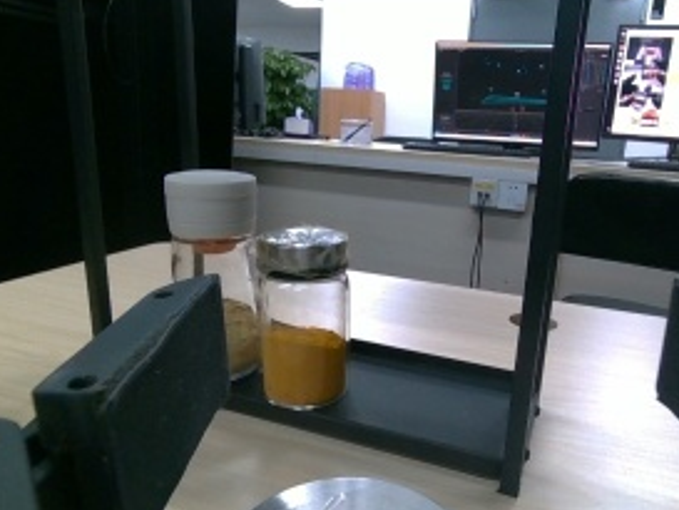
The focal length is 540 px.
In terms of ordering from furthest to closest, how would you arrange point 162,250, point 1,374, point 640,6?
1. point 640,6
2. point 162,250
3. point 1,374

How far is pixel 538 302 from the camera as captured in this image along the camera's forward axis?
0.254m

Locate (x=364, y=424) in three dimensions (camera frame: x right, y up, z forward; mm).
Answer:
(15, -98, 312)

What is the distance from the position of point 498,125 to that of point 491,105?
0.075m

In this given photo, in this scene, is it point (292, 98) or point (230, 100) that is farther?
point (292, 98)

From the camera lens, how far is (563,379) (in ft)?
1.342

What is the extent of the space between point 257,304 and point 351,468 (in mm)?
118

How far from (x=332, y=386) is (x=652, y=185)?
2.580 ft

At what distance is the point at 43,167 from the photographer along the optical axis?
1498 millimetres

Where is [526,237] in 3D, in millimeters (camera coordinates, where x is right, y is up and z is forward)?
(571, 53, 1616)

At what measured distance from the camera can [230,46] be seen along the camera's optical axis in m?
1.582

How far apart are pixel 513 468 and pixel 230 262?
0.675 feet

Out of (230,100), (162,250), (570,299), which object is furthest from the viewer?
(230,100)

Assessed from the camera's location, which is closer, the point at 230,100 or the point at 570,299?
the point at 570,299

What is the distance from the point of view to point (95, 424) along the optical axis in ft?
0.213

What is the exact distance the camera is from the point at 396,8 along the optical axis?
383.2cm

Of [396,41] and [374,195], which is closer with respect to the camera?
[374,195]

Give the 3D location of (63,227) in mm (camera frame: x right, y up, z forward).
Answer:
(-753, 74, 1577)

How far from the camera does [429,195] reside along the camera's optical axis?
67.63 inches

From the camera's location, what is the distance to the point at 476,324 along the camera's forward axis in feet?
1.719

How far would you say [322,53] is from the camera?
4102 millimetres

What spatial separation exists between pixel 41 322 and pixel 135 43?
130.5 centimetres

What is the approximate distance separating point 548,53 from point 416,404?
1.780 metres
